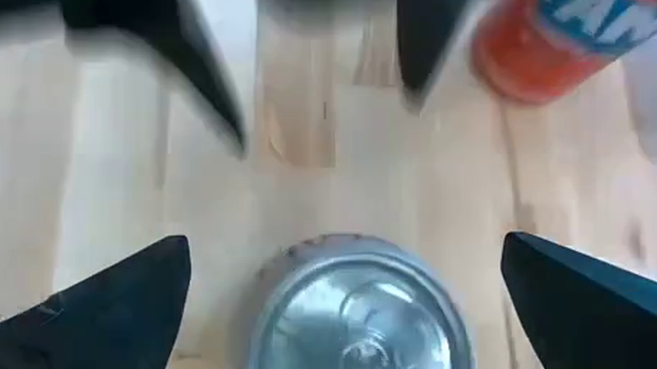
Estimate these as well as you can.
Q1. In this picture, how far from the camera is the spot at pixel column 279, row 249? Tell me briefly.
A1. The range from the camera to the spot at pixel column 279, row 249 is 9.1 in.

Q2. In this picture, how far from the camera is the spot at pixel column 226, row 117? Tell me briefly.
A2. The range from the camera to the spot at pixel column 226, row 117 is 6.2 in.

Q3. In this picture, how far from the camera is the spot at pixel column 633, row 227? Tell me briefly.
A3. The range from the camera to the spot at pixel column 633, row 227 is 10.6 in.

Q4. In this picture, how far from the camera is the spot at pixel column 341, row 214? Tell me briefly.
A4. The range from the camera to the spot at pixel column 341, row 214 is 9.5 in.

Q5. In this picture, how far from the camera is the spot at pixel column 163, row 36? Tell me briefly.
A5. The range from the camera to the spot at pixel column 163, row 36 is 4.8 in.

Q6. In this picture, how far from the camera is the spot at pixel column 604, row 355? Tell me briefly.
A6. The range from the camera to the spot at pixel column 604, row 355 is 3.3 in.

